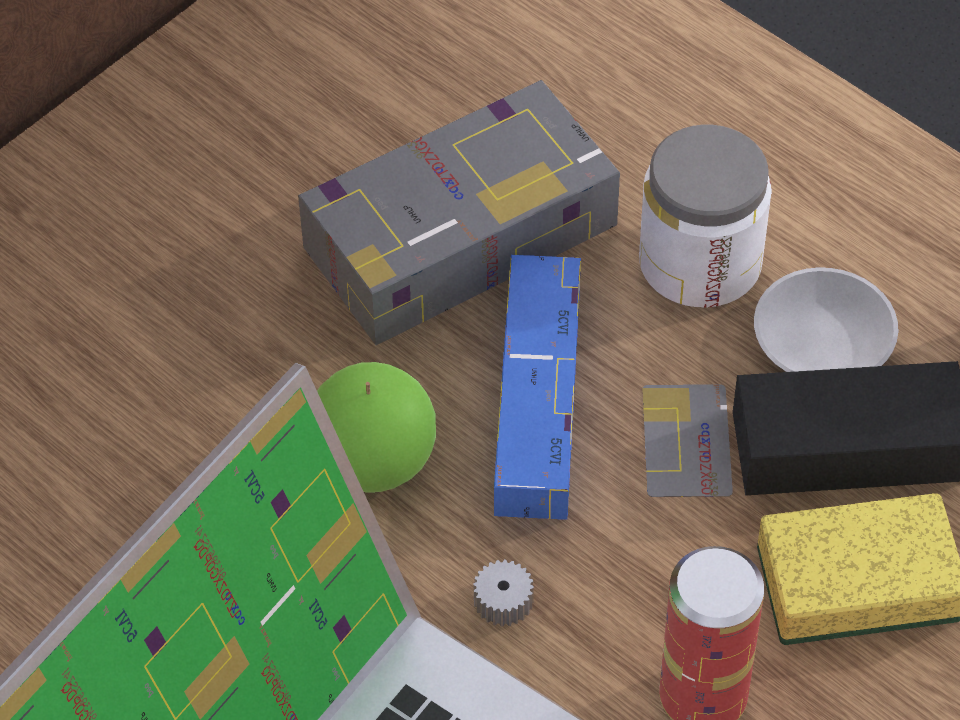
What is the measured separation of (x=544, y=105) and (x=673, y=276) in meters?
0.154

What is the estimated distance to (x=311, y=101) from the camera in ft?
6.119

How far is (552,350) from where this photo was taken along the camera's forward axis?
5.558 ft

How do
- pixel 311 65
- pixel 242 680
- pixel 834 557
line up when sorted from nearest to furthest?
pixel 242 680, pixel 834 557, pixel 311 65

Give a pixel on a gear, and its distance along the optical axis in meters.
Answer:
[503,593], 1.609 meters

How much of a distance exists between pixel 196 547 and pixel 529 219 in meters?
0.399

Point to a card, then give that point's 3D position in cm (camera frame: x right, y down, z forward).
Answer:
(687, 441), at (13.3, 5.2, 169.3)

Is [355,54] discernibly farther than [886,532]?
Yes

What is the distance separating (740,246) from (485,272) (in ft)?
0.561

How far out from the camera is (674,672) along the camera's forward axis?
1.528 m

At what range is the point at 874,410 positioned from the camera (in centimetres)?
165.4

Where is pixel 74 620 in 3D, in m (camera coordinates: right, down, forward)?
(-0.212, 0.136, 1.381)

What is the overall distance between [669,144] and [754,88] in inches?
7.24

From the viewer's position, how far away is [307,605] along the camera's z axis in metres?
1.523

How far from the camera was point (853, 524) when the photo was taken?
5.299 ft

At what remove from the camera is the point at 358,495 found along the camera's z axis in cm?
153.4

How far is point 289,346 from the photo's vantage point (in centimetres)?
174.1

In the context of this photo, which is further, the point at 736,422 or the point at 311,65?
the point at 311,65

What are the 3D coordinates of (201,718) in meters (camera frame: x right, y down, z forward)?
(-0.156, 0.201, 1.477)
